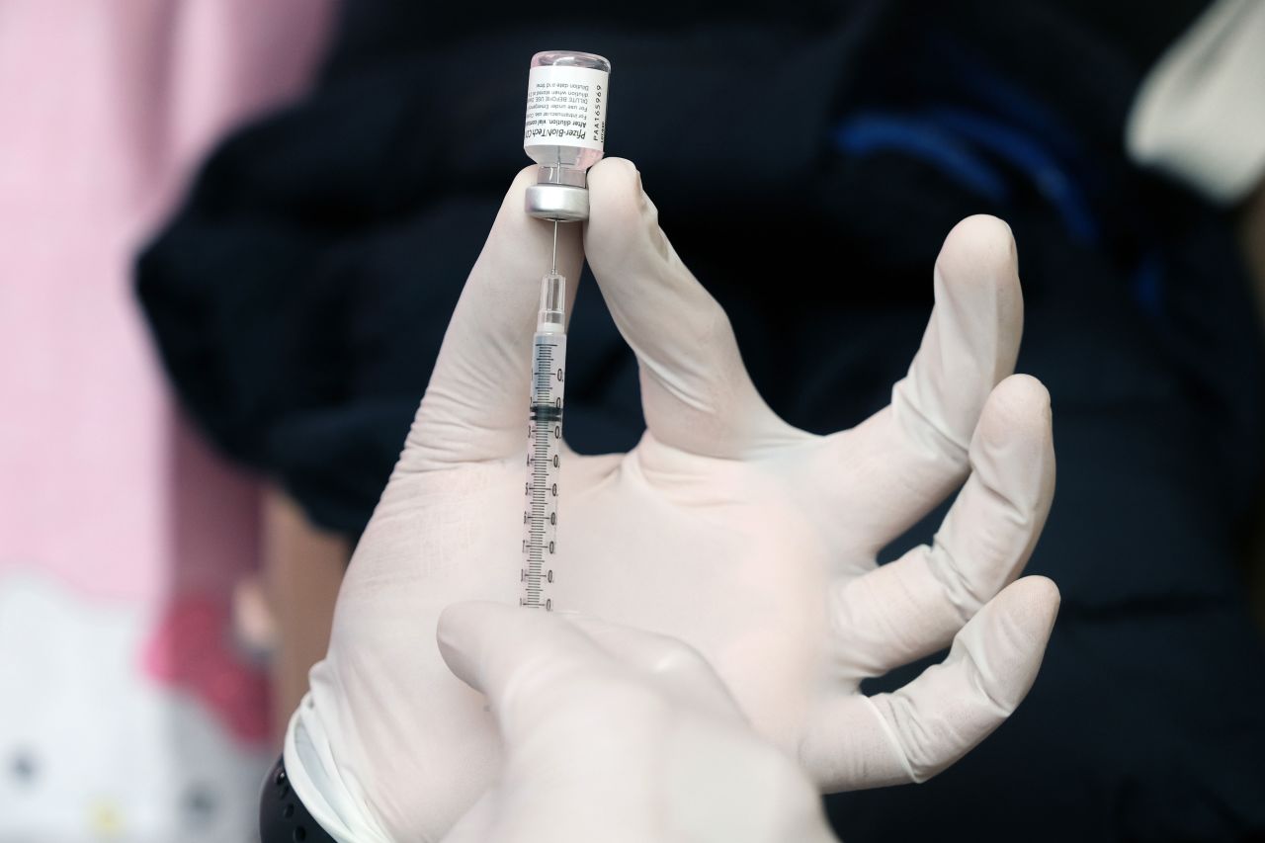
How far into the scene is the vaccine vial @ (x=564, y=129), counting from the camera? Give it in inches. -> About 13.1 in from the camera.
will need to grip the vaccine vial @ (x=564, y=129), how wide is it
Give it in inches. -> roughly 0.6 in
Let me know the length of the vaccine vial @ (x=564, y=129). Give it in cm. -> My estimate is 3.3 cm.
